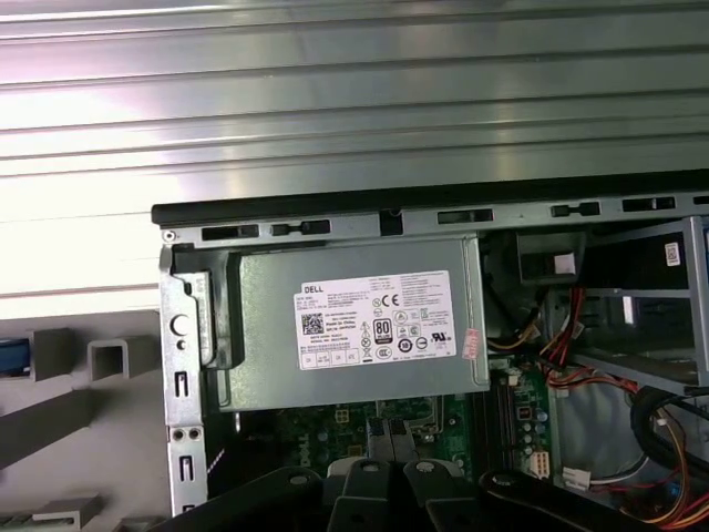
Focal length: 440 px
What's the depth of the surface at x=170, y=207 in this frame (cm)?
Looks like 20.3 cm.
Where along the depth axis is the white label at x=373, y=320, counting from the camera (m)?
0.216 m or so.
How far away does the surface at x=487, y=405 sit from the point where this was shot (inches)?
The depth is 13.9 in.
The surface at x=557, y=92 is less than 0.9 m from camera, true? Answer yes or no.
yes
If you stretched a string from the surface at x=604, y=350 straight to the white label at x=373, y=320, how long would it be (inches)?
Straight line: 8.9 in.
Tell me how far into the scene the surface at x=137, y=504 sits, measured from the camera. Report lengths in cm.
Close to 35.8 cm.
